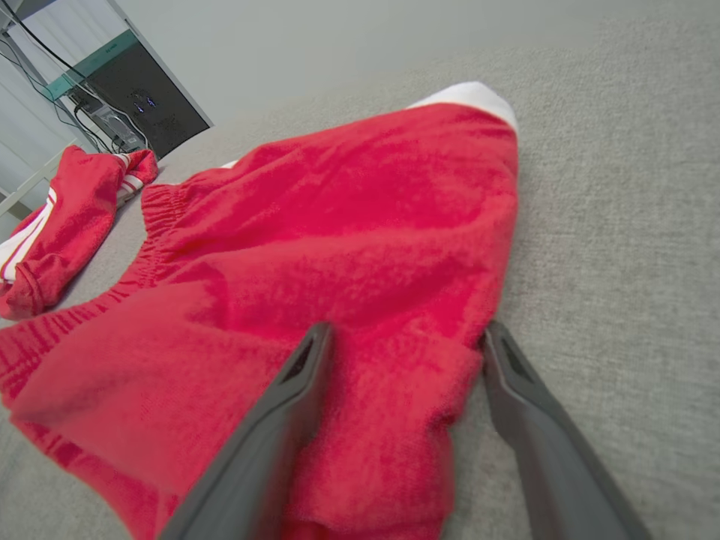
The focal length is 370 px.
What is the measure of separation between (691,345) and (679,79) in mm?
113

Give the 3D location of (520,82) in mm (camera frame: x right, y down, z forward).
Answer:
(78, -91, 177)

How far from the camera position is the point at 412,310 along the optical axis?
102 mm

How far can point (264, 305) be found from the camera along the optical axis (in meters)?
0.114

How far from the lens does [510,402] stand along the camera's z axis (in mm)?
71

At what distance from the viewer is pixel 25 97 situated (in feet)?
6.223

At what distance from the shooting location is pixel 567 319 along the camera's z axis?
87 mm

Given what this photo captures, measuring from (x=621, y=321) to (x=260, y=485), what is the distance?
84 mm

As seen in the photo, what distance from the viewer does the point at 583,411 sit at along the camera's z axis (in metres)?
0.072

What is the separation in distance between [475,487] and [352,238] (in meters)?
0.075

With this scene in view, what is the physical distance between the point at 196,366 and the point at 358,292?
0.049 meters

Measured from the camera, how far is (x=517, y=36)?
22.2cm

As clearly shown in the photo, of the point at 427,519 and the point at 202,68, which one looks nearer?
the point at 427,519

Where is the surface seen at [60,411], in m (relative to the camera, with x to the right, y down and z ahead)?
(-0.082, 0.039, 0.105)

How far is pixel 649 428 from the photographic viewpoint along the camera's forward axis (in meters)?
0.064

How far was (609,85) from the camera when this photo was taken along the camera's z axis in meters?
0.142

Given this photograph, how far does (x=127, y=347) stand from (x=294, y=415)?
6.1cm

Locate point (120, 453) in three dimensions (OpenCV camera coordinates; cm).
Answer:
(-6.4, 4.9, 10.1)

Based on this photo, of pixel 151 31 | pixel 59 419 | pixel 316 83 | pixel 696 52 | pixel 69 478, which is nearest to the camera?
pixel 59 419

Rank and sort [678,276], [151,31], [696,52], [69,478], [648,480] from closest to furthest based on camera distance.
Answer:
[648,480] < [678,276] < [696,52] < [69,478] < [151,31]

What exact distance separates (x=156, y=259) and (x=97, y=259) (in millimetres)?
193

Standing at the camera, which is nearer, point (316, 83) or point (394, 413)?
point (394, 413)

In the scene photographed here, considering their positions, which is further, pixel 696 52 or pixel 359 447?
pixel 696 52
